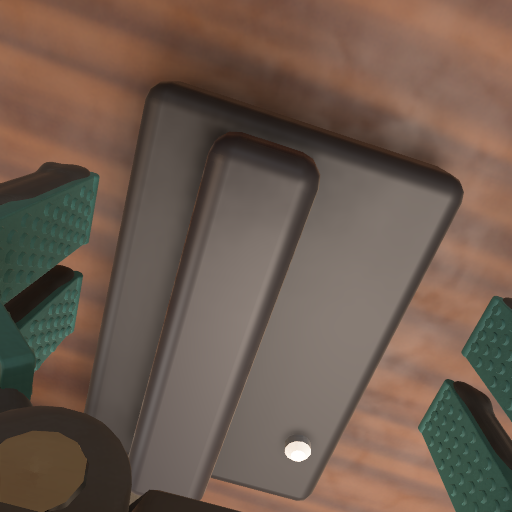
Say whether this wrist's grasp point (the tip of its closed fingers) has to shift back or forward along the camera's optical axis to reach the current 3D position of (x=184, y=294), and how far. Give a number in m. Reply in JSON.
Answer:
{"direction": "forward", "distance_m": 0.093}

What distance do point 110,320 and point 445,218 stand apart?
20.5 centimetres

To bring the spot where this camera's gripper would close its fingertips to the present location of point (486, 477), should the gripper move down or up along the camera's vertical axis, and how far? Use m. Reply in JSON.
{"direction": "down", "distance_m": 0.037}

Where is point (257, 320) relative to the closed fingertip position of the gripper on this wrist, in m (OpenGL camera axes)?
(-0.005, -0.017, -0.097)

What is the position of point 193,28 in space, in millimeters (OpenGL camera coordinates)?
(-35, 128, -245)

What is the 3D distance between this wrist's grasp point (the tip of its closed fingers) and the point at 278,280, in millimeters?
90

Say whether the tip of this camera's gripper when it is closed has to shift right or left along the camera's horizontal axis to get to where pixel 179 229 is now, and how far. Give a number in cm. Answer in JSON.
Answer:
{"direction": "left", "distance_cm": 4.8}

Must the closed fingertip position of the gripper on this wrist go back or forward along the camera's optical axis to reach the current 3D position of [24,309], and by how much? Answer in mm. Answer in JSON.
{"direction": "back", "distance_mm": 26}

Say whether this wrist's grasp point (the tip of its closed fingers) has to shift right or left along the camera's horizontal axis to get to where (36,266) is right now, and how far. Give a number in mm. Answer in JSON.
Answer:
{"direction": "left", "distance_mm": 53}

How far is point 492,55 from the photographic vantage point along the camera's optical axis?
0.24m

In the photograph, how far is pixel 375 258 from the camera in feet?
0.80

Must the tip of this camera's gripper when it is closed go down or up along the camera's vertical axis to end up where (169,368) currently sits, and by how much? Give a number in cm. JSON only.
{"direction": "down", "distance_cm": 4.5}

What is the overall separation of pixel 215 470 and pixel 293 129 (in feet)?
0.79

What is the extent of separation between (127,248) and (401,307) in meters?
0.16

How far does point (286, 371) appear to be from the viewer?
277mm

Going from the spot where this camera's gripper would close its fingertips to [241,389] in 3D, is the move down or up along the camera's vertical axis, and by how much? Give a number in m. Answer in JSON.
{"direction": "down", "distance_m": 0.059}

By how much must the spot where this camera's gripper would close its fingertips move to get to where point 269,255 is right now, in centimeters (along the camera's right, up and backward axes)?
(0.1, 1.7, -8.1)

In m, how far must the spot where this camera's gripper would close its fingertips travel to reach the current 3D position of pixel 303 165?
0.09

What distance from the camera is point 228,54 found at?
0.25m

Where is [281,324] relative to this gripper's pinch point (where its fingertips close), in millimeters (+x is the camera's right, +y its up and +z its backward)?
(10, -25, -136)
